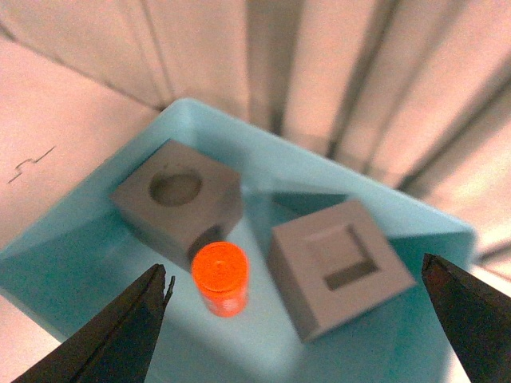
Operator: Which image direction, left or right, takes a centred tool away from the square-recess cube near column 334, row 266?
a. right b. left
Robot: b
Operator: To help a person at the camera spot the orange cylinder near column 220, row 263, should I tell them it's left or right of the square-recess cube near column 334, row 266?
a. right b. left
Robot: b
